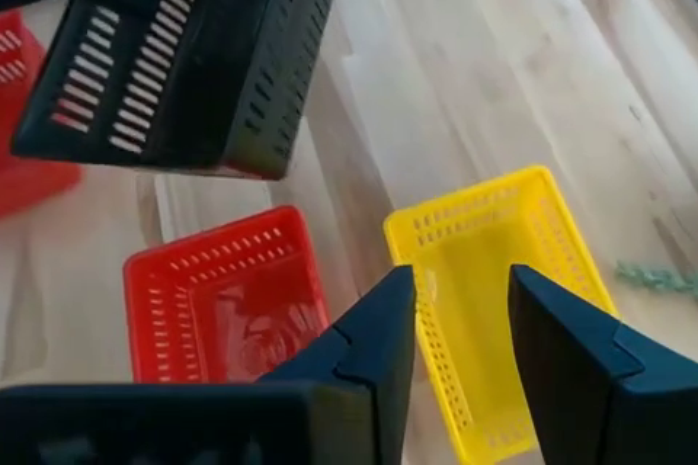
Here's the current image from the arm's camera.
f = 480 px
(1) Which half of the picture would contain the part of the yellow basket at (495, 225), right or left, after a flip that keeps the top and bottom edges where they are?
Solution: left
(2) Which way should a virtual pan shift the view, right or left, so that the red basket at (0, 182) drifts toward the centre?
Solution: left
